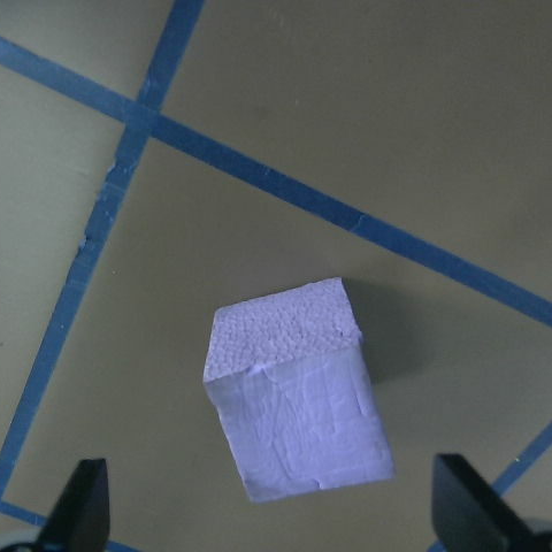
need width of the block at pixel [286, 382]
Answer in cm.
about 5.5 cm

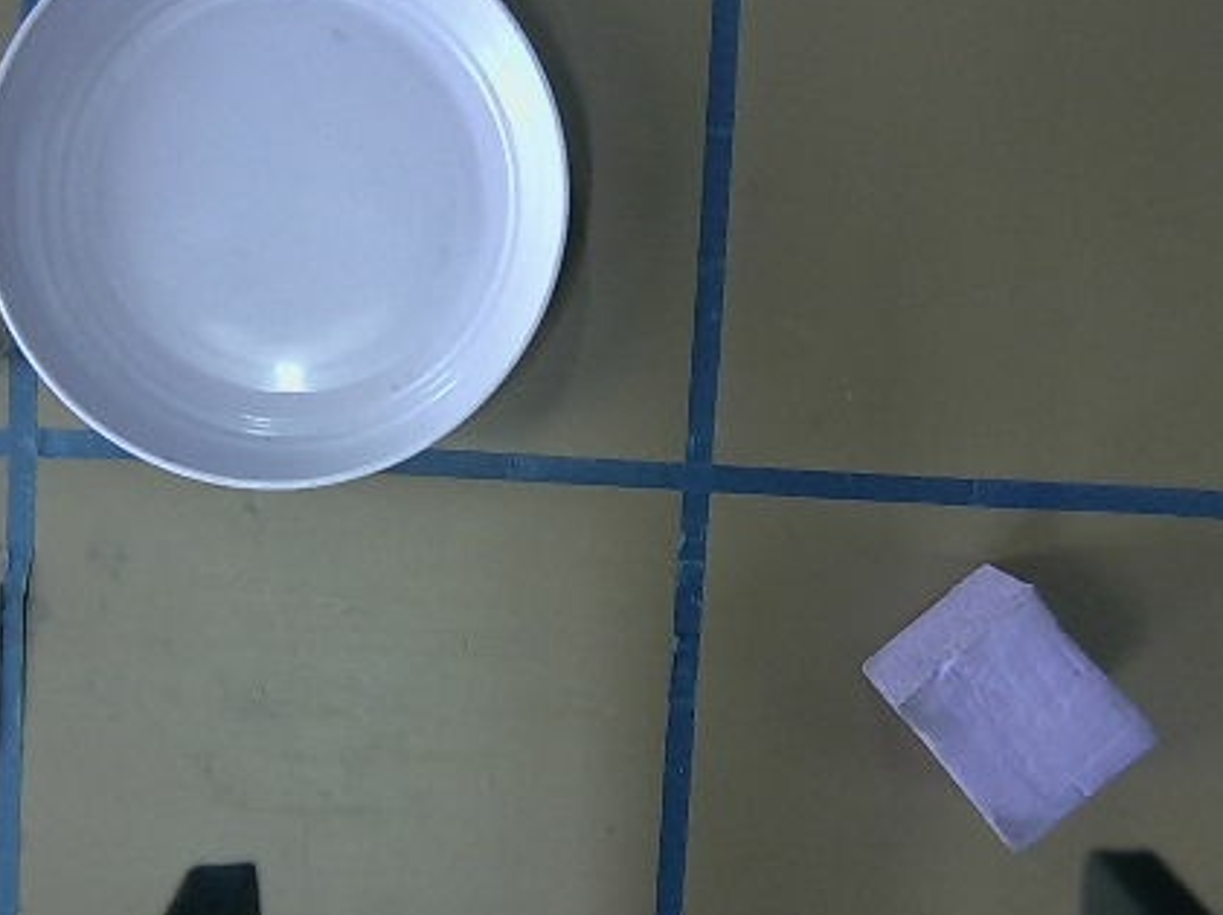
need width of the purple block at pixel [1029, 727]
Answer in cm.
about 5.4 cm

